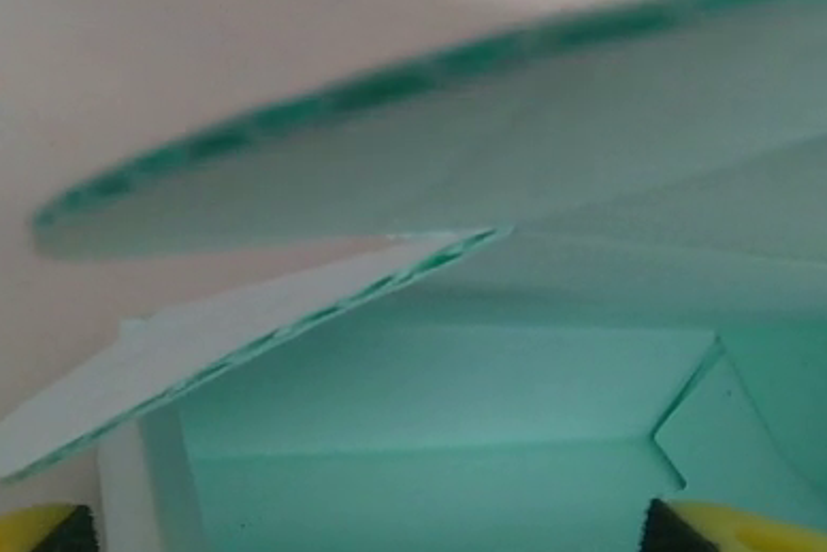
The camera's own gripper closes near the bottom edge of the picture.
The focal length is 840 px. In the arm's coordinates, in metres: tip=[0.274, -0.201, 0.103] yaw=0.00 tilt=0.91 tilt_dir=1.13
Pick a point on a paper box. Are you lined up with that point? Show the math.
Paper box: at (352, 431)
Where the gripper would land if lowered vertically: (162, 545)
Error right in the picture ≈ 0.039 m
Error up in the picture ≈ 0.023 m
Picture right, in the arm's axes = (cos(yaw), sin(yaw)) = (cos(0.00), sin(0.00)) = (1.000, 0.000)
Picture up, in the arm's axes = (-sin(yaw), cos(yaw)) = (0.000, 1.000)
Move = error right · picture right + error up · picture up = 0.039 · (1.000, 0.000) + 0.023 · (0.000, 1.000) = (0.039, 0.023) m
Goal = tip + move = (0.274, -0.201) + (0.039, 0.023) = (0.313, -0.178) m
Distance to move = √(0.039² + 0.023²) = 0.045 m
Lined up (within 0.02 m)? 0.045 ≥ 0.02, so no
